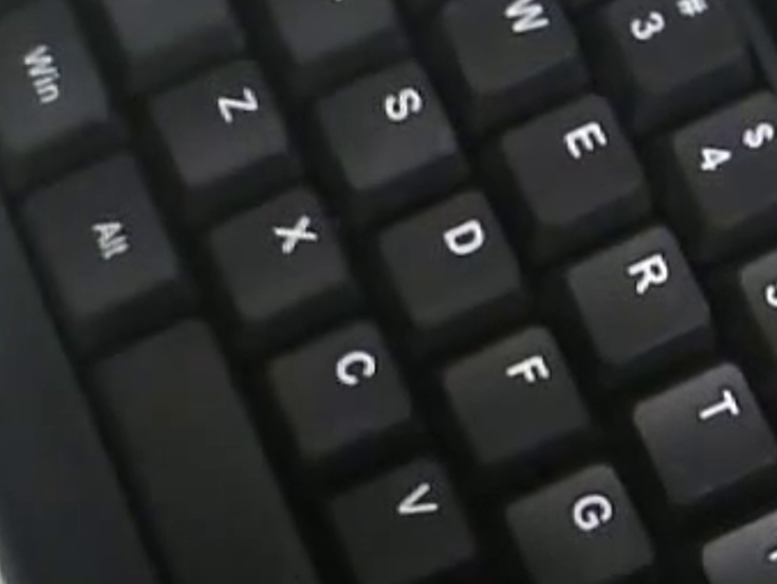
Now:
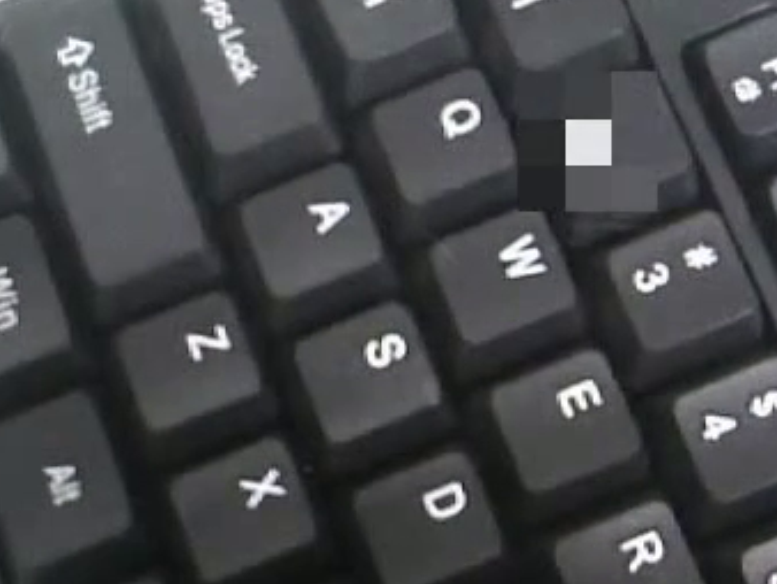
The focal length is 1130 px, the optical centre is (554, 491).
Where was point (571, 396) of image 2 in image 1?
[576, 136]
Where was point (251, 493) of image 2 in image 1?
[285, 239]
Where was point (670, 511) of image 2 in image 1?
[671, 234]
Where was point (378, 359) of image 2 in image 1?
[396, 112]
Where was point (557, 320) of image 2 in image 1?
[560, 69]
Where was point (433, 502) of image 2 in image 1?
[453, 238]
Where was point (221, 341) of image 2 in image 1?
[250, 103]
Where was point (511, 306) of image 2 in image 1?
[517, 58]
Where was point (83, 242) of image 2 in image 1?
[116, 18]
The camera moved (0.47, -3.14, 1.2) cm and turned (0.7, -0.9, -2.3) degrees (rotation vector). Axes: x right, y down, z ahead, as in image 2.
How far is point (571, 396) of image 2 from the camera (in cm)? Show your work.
Match in image 1: (576, 136)
Lens distortion: small
Corrected for the turn = (576, 136) rotated by (-0.7, 0.9, 2.3) degrees = (608, 152)
Disparity in y = 152 - 396 = -244 px
Pixels from centre = 152 - 491 = -339 px
Depth = (focal length * move down - pixels from centre * move ahead) / disparity = (1130 * (-3.14) - (-339) * 1.2) / (-244) = (-3548.2 - (-406.8)) / (-244) = -3141.4 / (-244) = 12.9 cm
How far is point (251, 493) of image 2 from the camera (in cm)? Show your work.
Match in image 1: (285, 239)
Lens distortion: small
Corrected for the turn = (285, 239) rotated by (-0.7, 0.9, 2.3) degrees = (314, 244)
Disparity in y = 244 - 493 = -249 px
Pixels from centre = 244 - 491 = -247 px
Depth = (focal length * move down - pixels from centre * move ahead) / disparity = (1130 * (-3.14) - (-247) * 1.2) / (-249) = (-3548.2 - (-296.4)) / (-249) = -3251.8 / (-249) = 13.1 cm
